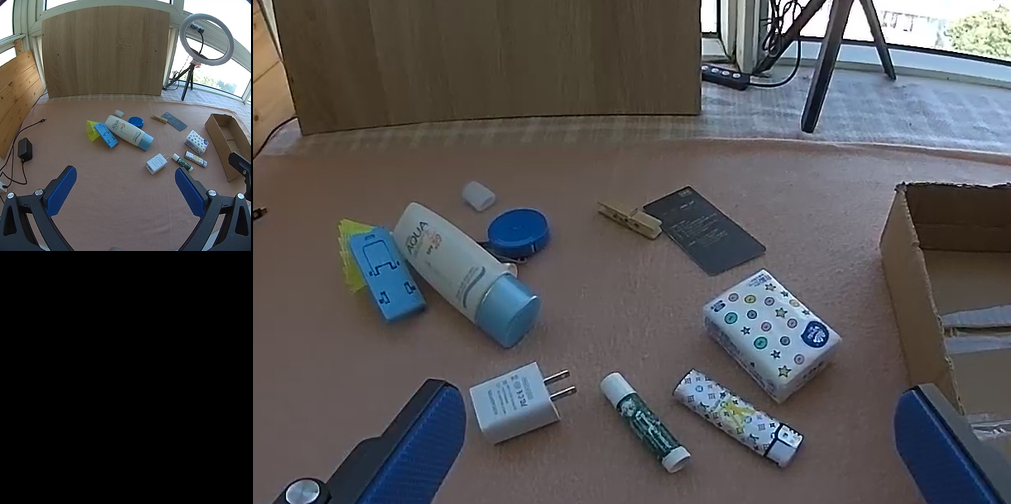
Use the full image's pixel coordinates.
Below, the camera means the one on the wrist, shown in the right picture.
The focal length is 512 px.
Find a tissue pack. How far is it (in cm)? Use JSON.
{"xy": [771, 335], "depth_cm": 30.3}
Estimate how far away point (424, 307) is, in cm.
35.9
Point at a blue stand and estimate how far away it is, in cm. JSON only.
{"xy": [386, 281], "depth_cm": 34.2}
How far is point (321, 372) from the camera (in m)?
0.314
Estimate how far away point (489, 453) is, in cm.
27.8
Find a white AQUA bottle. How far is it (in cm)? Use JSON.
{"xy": [465, 273], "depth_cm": 33.2}
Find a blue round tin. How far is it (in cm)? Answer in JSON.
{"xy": [520, 233], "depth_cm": 39.3}
